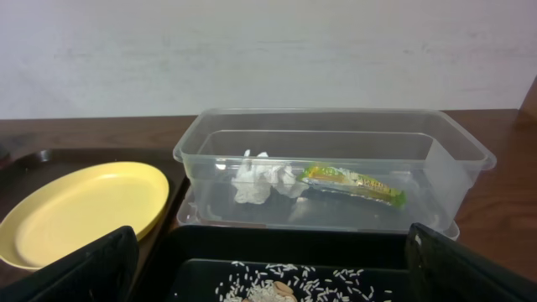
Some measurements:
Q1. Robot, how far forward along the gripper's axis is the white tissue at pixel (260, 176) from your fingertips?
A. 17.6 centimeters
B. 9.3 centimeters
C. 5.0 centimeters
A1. A

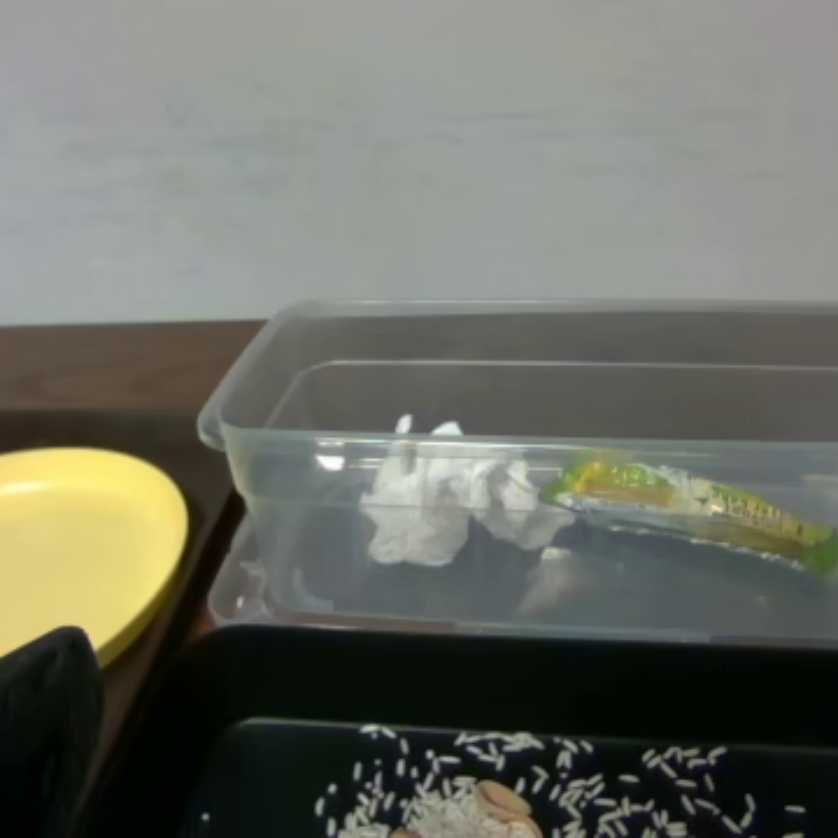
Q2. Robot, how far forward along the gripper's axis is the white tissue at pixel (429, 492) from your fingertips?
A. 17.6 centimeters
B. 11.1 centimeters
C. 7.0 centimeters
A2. A

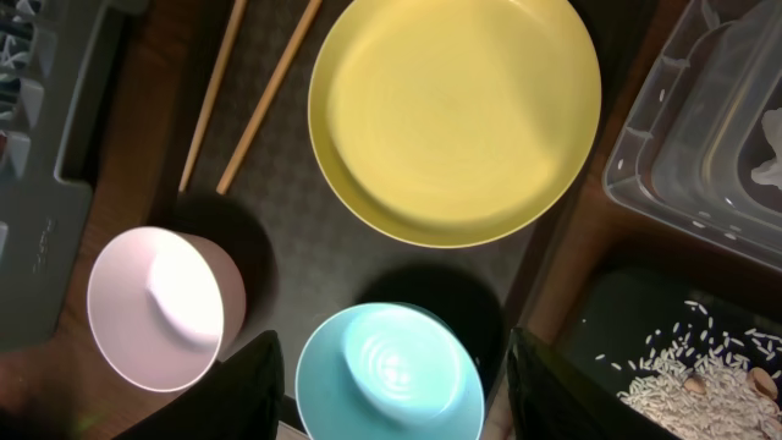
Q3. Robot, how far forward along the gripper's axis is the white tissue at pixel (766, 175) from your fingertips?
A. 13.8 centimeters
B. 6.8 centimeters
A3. A

